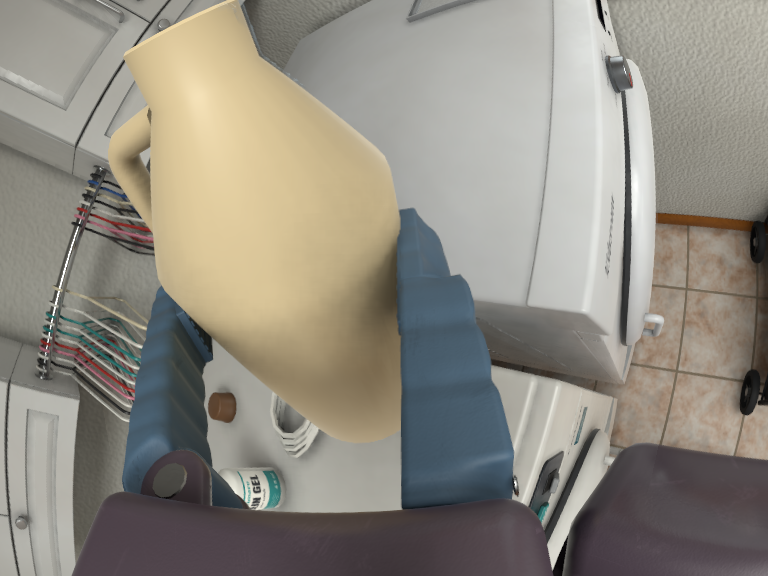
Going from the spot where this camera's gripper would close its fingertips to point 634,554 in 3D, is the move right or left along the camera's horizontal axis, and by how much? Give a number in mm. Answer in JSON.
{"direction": "right", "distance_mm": 38}

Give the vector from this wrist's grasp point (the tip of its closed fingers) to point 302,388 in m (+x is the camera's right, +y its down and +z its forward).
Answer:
(-0.049, 0.074, -0.017)

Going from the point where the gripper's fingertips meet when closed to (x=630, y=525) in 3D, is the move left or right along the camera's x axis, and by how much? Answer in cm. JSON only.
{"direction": "right", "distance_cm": 3.8}

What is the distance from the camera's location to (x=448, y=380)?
0.08m

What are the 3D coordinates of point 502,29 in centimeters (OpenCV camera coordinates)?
(16.5, -35.9, 40.8)

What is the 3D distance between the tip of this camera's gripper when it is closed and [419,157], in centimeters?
27.7

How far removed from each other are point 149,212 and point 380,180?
0.14 meters

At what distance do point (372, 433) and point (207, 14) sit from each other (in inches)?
9.92

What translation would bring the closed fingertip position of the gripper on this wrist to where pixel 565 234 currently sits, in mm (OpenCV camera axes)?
(148, -22, 99)

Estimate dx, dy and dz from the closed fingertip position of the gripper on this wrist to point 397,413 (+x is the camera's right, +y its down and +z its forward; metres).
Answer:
(0.000, 0.109, 0.047)

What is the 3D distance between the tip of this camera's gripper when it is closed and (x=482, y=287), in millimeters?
164

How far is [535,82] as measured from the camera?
0.35m

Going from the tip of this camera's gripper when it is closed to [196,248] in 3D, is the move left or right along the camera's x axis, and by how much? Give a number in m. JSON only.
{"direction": "left", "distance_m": 0.072}

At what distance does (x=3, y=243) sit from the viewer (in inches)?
21.68

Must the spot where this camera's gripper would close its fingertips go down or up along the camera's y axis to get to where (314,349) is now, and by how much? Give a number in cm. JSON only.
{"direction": "down", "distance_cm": 4.9}

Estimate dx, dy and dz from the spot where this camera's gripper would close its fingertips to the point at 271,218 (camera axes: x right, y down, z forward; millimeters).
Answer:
(-45, 2, -81)

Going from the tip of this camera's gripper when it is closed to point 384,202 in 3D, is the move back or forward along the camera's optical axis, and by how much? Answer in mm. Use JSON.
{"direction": "back", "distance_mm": 57}

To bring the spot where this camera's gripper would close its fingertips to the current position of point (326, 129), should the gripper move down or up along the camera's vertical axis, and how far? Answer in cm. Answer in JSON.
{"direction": "up", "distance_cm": 3.2}

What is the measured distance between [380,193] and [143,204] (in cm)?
13.6

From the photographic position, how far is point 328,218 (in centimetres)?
11.9
